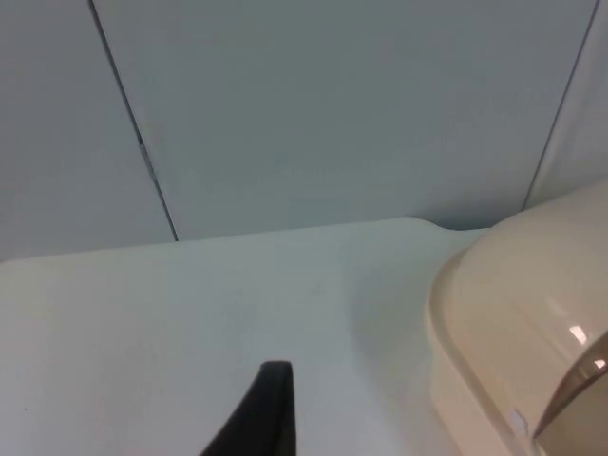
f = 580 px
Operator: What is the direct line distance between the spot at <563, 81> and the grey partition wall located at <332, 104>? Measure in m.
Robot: 0.213
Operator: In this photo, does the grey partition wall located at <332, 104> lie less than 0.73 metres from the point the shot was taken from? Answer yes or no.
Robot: Yes
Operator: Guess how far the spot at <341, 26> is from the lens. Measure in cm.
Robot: 46.7
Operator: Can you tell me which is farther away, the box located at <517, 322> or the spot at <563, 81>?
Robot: spot at <563, 81>
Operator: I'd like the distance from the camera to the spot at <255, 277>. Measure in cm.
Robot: 62.1
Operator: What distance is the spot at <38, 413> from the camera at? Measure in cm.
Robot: 53.1
